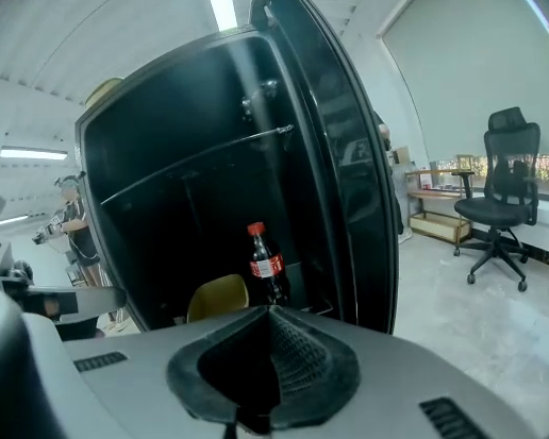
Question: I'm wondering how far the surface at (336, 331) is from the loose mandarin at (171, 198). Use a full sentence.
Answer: This photo doesn't show any loose mandarin.

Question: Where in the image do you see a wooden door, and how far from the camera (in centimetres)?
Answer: I can't see the wooden door here.

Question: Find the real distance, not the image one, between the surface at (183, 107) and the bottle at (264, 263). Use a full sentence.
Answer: The distance of the surface at (183, 107) from the bottle at (264, 263) is about 27.5 centimeters.

